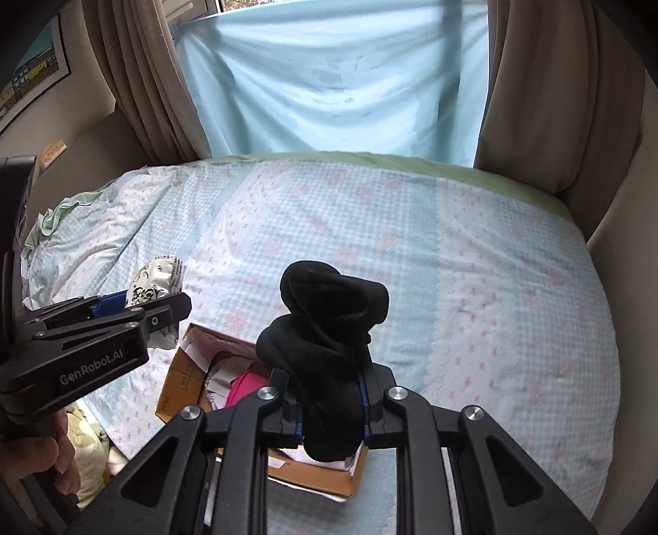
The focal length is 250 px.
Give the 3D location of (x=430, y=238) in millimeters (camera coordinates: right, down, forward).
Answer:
(224, -95, 519)

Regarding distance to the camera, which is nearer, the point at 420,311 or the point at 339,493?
the point at 339,493

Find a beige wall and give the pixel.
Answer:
(617, 230)

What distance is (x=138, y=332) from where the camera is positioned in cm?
8.5

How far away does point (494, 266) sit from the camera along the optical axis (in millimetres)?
458

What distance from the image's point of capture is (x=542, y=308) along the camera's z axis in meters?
0.384

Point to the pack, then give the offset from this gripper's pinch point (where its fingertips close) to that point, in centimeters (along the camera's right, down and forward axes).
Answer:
(158, 282), offset (-11.2, -3.6, 0.8)

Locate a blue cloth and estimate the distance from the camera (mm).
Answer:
(329, 82), 724 mm

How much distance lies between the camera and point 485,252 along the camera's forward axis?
478 millimetres

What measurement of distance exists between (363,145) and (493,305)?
0.811 m

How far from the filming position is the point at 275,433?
6.5 cm

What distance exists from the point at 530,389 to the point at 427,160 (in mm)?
690

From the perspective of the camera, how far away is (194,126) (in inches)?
32.73

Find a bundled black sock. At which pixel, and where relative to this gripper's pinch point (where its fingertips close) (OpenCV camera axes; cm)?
(326, 350), offset (-0.2, -1.0, -3.4)

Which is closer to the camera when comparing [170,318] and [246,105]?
[170,318]

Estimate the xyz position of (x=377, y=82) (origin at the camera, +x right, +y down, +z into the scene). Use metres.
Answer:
(0.174, -0.706, 0.682)

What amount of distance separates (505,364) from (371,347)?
253 mm

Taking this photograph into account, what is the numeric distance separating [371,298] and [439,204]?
571mm

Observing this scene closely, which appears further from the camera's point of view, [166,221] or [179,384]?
[166,221]

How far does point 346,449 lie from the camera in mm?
89

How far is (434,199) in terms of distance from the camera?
0.579m
